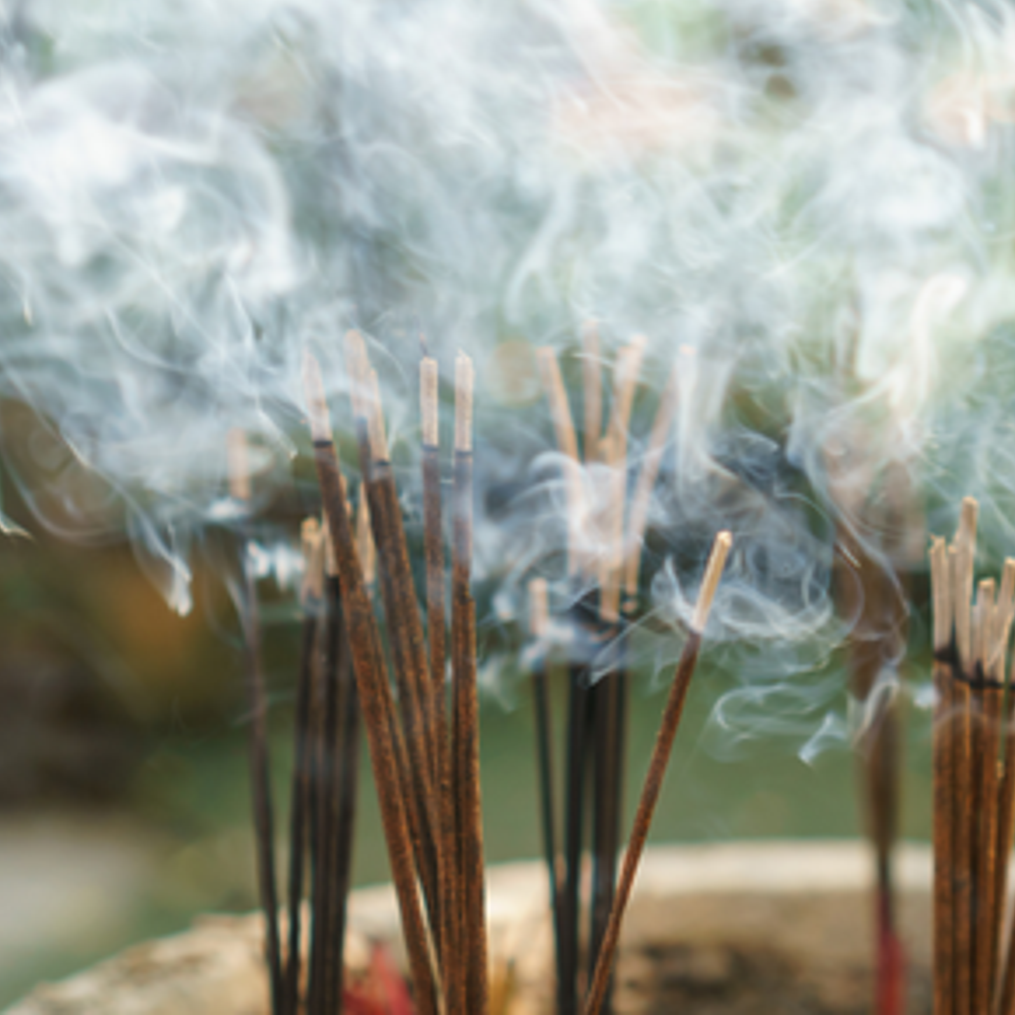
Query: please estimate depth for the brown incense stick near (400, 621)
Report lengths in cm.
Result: 31.0 centimeters
